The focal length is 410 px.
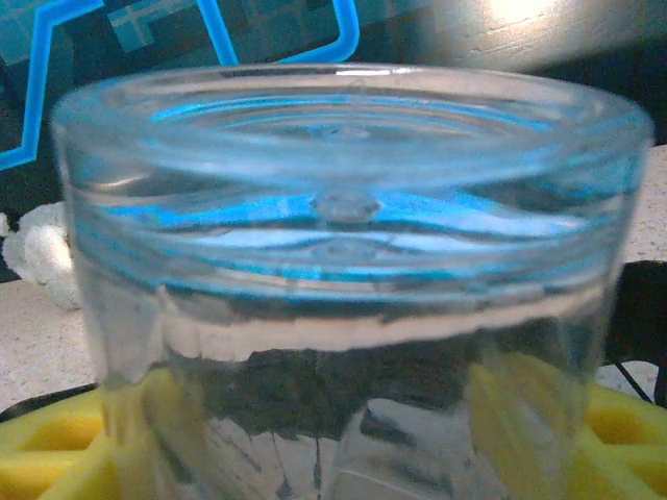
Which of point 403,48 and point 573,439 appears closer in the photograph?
point 573,439

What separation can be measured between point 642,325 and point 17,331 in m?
0.522

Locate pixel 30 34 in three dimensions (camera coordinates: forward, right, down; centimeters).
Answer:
(38.9, -29.3, -21.1)

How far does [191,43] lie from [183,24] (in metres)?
0.016

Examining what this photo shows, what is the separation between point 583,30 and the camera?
329 mm

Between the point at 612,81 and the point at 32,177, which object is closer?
the point at 612,81

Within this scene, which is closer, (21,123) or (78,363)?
(78,363)

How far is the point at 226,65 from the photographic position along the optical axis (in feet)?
1.234

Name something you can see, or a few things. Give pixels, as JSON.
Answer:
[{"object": "tumbler", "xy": [344, 208]}]

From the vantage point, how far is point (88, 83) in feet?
1.331

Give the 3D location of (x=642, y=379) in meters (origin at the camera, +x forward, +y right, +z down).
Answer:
(0.180, 0.137, 0.056)

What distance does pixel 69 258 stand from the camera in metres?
0.380

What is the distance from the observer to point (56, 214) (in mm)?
395

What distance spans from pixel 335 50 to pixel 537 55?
17.3 cm

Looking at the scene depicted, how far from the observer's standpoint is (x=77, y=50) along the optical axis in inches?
15.38

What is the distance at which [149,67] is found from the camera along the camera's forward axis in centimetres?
39.0

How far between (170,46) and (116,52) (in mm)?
57

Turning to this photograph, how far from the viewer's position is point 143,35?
37.6 centimetres
